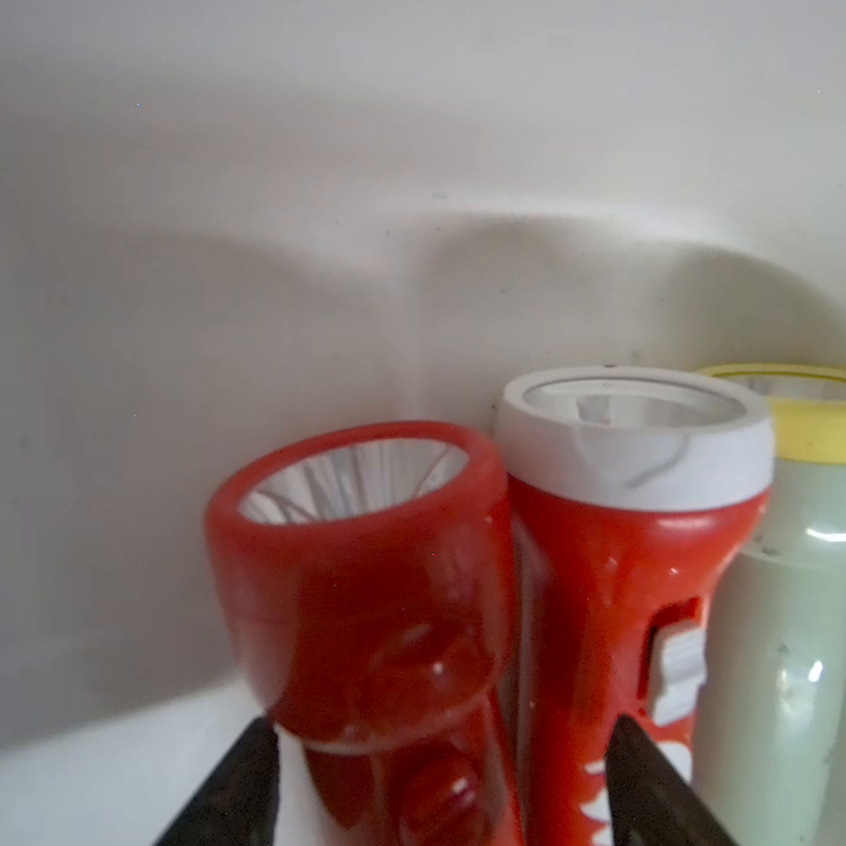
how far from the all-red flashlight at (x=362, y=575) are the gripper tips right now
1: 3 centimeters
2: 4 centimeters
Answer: 2
